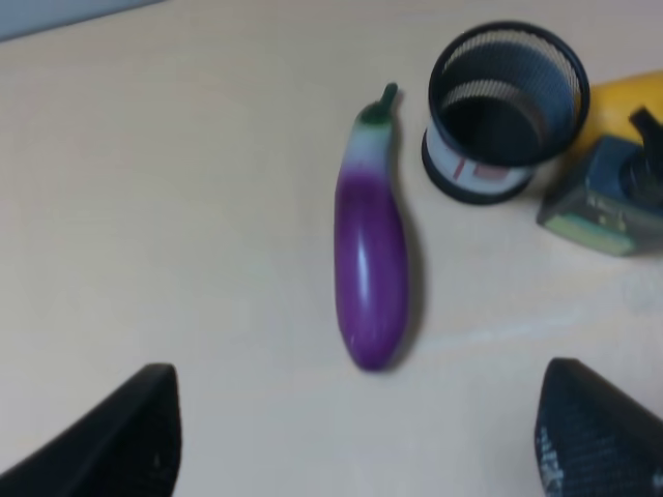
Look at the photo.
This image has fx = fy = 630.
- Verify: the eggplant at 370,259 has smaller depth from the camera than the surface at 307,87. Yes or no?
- yes
